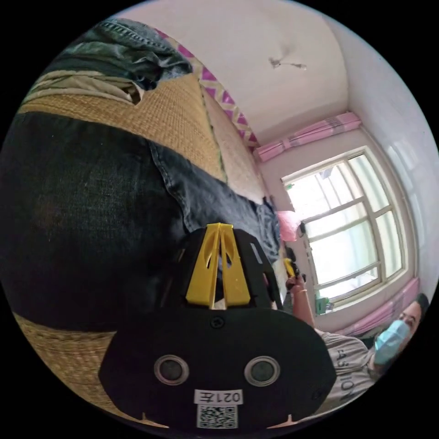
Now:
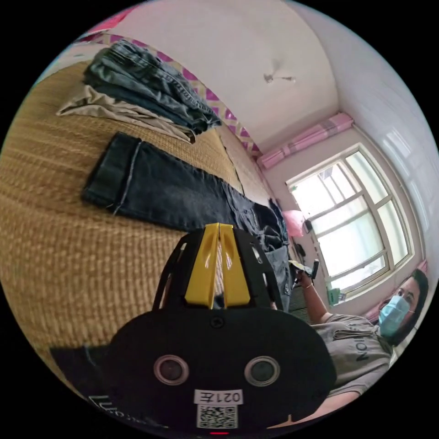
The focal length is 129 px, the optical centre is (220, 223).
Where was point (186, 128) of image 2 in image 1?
[125, 79]
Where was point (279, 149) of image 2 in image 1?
[278, 141]
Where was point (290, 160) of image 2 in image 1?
[289, 155]
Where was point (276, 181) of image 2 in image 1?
[272, 177]
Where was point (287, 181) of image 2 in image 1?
[284, 177]
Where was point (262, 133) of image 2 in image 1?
[262, 122]
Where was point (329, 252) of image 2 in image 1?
[320, 258]
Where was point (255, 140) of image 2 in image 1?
[254, 129]
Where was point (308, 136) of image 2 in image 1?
[312, 133]
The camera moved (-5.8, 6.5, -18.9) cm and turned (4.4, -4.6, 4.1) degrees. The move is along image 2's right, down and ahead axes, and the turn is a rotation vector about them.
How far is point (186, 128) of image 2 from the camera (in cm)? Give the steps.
Match in image 1: (125, 79)
Lens distortion: too large to triangulate
Estimated depth: about 29.6 cm
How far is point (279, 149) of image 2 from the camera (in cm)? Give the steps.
Match in image 1: (278, 141)
Lens distortion: too large to triangulate
Estimated depth: about 189.0 cm
